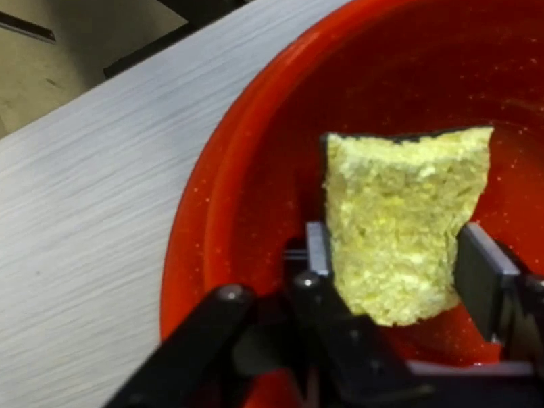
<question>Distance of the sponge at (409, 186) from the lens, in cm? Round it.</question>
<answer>15</answer>
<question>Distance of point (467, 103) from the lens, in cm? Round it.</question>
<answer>17</answer>
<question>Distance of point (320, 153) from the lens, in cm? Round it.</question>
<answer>16</answer>
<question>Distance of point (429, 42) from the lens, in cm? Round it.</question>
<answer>15</answer>
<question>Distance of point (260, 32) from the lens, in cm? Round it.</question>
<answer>19</answer>
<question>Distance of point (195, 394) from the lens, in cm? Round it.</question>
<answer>9</answer>
